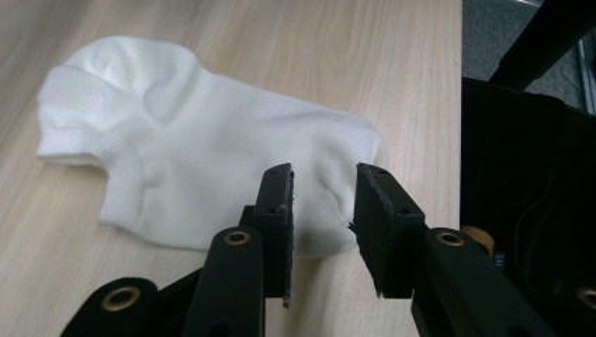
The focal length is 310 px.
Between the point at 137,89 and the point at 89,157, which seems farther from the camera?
the point at 137,89

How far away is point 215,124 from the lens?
147 millimetres

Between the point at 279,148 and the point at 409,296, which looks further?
the point at 279,148

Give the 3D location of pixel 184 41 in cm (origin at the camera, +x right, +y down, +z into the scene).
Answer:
(-6.0, -6.7, 16.1)

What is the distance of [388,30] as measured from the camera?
0.178m

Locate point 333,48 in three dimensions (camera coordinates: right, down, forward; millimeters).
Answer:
(20, -67, 169)

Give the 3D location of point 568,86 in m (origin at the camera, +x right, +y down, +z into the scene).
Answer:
(0.860, -0.262, 0.962)

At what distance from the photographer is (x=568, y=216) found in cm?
22.0

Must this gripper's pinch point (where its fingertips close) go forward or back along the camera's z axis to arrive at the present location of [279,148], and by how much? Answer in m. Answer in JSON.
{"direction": "forward", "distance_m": 0.023}

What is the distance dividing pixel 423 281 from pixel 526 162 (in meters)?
0.244

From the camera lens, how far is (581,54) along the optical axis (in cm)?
100.9

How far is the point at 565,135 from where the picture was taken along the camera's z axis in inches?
10.22

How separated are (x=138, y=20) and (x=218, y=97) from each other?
2.56 inches

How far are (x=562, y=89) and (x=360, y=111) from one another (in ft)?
3.799

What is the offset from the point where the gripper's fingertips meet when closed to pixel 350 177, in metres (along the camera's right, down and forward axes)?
(0.014, -0.004, 0.021)

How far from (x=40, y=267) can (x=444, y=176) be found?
0.594ft

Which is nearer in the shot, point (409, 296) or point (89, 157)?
point (409, 296)

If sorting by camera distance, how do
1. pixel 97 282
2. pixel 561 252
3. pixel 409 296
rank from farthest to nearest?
pixel 561 252 → pixel 97 282 → pixel 409 296

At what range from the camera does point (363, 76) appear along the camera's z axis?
0.165 metres

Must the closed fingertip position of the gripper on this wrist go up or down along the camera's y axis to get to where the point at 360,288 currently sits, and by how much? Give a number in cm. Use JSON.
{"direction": "down", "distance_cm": 4.4}

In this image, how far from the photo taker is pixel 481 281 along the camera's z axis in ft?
0.187

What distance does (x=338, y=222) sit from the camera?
0.131m

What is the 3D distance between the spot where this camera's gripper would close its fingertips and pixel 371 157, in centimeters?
3.6

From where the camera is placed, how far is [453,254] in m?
0.064

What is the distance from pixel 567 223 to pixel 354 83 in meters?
0.192

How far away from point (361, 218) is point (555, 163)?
243 mm

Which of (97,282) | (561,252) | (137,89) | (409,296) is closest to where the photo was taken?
(409,296)
